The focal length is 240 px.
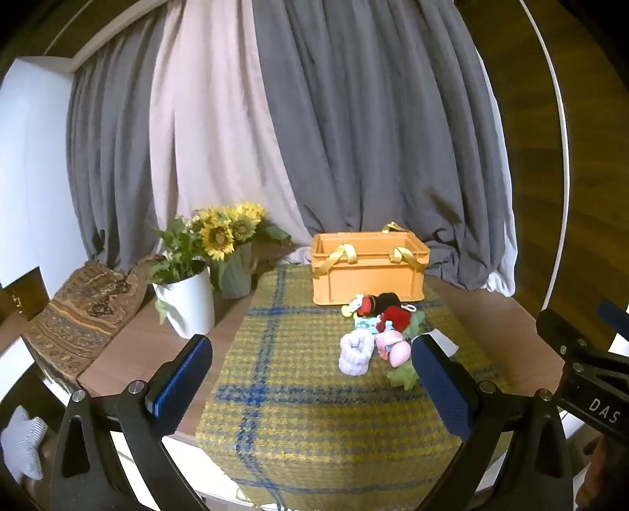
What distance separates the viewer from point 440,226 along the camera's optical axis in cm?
69.3

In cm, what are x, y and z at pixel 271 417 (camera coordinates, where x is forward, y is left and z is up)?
(31.0, 6.1, -22.5)

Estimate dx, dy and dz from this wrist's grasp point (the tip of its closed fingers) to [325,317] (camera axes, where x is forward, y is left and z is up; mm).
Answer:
(431, -33, -82)

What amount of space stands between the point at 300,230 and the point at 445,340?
569 mm

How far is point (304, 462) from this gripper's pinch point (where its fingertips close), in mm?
246

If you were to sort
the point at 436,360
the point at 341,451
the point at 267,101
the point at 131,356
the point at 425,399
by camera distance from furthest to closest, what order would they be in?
the point at 267,101, the point at 131,356, the point at 425,399, the point at 341,451, the point at 436,360

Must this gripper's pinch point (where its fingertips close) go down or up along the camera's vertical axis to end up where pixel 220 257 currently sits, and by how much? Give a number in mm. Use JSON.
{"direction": "up", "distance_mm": 58}

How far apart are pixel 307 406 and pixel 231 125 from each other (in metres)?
0.758

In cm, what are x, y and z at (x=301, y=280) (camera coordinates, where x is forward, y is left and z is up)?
(74.7, 3.3, -4.1)

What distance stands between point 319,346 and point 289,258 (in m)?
0.446

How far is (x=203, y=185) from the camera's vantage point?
2.221 ft

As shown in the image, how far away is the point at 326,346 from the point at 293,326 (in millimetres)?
103

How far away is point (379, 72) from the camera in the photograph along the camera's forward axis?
1.636 feet

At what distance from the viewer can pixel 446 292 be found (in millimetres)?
620

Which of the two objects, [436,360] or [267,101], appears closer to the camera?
[436,360]

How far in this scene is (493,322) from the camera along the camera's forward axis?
0.458 m

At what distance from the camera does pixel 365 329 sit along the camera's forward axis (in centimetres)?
42.5

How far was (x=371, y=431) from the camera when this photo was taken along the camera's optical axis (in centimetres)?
27.5

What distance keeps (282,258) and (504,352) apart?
2.431 feet

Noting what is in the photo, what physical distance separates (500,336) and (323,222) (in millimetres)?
598

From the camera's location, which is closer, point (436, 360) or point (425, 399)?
point (436, 360)

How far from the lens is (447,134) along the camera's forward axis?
1.695ft

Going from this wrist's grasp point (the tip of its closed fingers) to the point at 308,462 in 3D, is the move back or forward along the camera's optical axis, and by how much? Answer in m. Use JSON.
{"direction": "forward", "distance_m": 0.110}

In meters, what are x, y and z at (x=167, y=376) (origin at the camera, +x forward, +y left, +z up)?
(0.071, 0.053, -0.040)

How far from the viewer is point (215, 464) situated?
26.8cm

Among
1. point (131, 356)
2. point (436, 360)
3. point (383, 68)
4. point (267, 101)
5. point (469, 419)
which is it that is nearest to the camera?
point (469, 419)

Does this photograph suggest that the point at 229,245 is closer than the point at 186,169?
Yes
